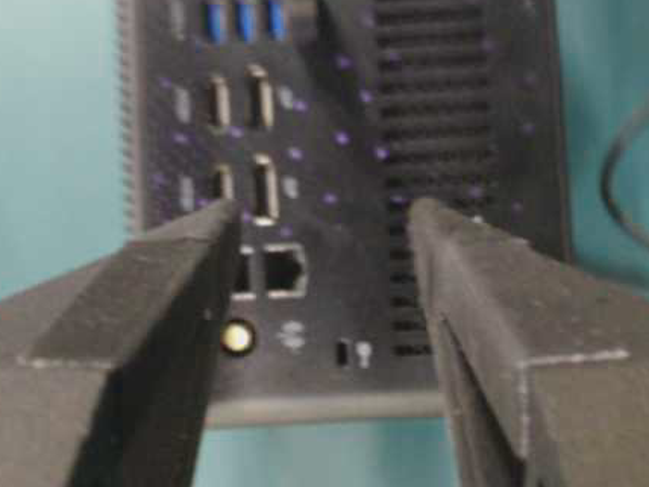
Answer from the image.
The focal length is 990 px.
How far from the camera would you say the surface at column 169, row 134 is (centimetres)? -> Its depth is about 26.0 centimetres.
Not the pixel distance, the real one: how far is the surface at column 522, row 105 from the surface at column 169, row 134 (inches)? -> Estimated: 3.7 inches.
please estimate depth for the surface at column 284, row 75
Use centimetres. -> Depth: 25.9 centimetres.
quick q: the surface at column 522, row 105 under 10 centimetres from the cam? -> No
